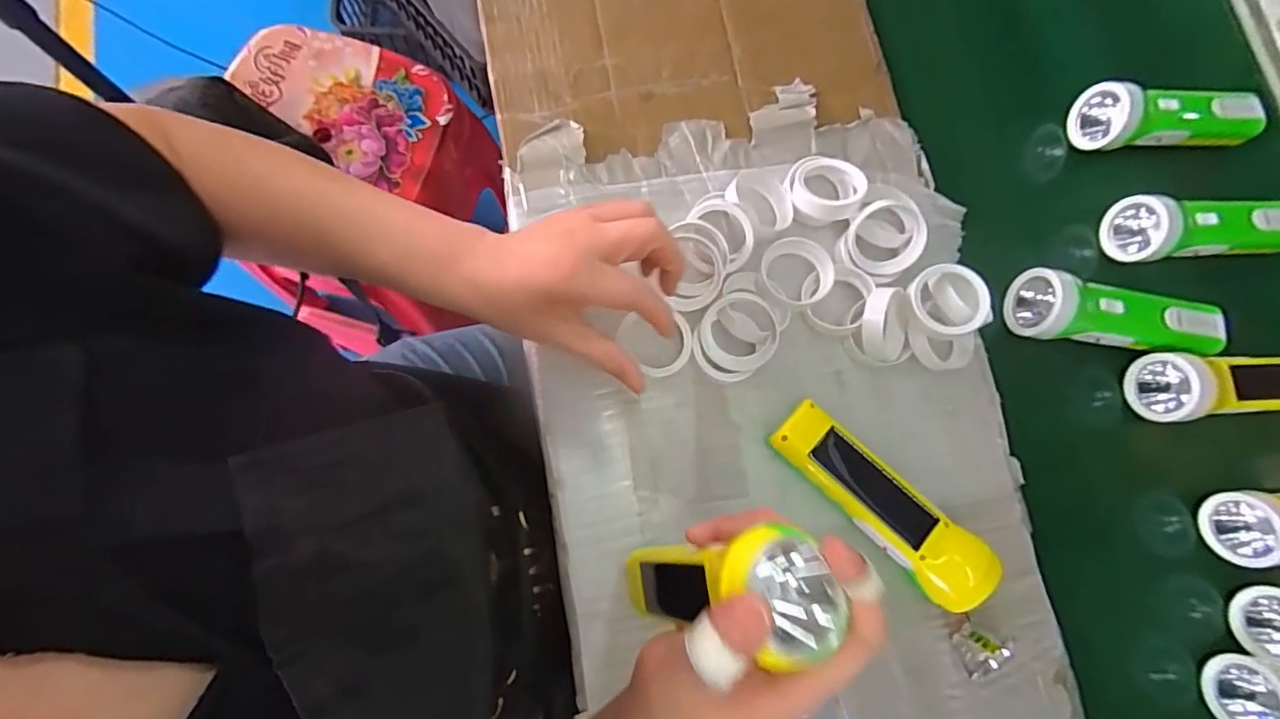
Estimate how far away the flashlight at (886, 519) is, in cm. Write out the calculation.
Edges: (787, 417), (987, 598)
Real size: about 18.4 cm
Apparent size = sqrt((987 - 787)^2 + (598 - 417)^2) = 270 px
Focal length: about 560 px
Depth = focal length * real size / apparent size = 560 * 18.4 / 270 = 38.2 cm
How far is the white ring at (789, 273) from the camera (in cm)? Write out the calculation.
Edges: (759, 272), (835, 272)
Real size: about 5.8 cm
Apparent size = 835 - 759 = 76 px
Depth = focal length * real size / apparent size = 560 * 5.8 / 76 = 42.7 cm
